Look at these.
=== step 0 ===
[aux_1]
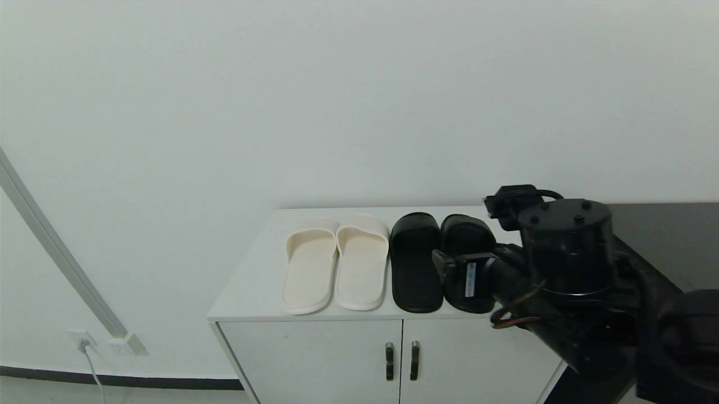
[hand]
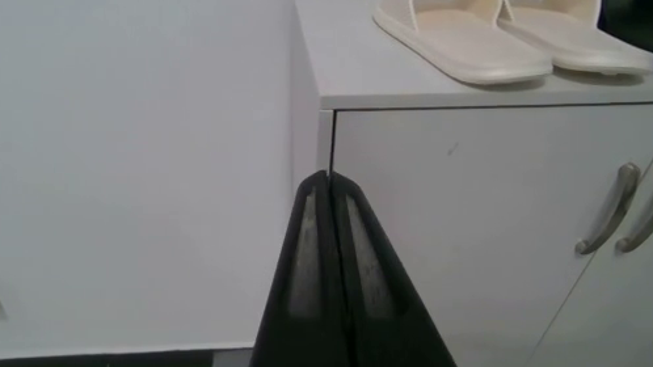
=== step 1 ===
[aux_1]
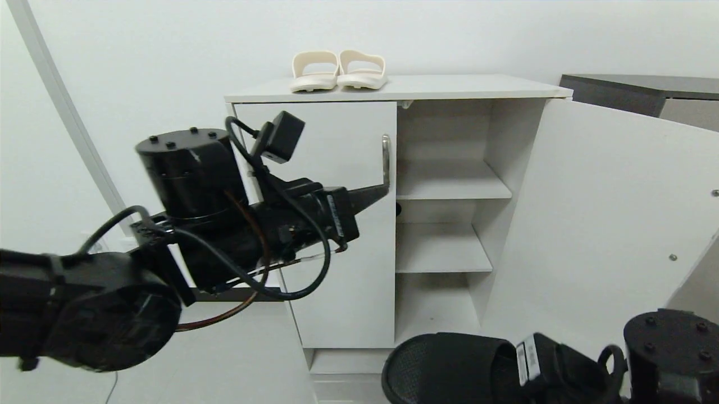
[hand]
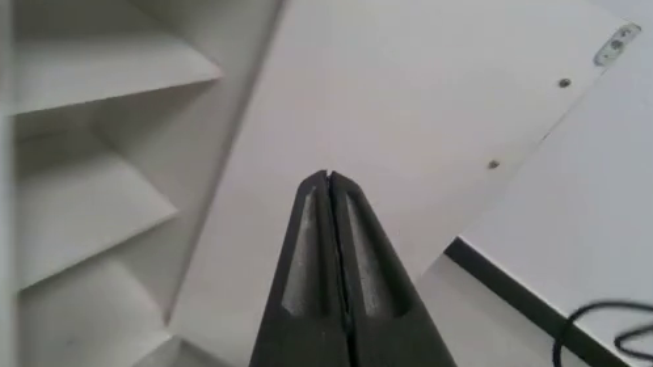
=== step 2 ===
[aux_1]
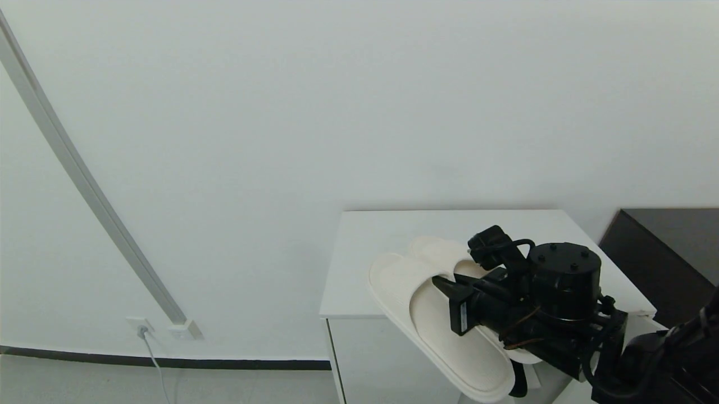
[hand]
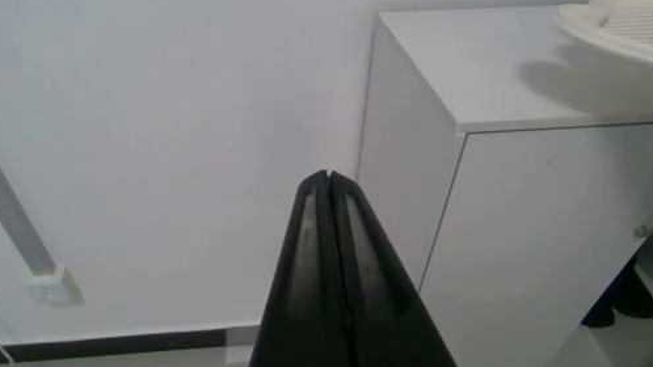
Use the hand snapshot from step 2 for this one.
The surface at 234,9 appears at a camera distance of 17.5 in.
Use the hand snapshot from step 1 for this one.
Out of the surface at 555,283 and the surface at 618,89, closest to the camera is the surface at 618,89.
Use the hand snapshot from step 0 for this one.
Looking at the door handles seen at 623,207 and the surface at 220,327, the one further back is the surface at 220,327.
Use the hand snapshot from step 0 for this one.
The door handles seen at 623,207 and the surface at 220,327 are 22.1 in apart.
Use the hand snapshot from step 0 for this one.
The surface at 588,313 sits 15.2 in from the camera.
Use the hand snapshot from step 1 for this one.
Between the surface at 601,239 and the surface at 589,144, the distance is 7.7 in.
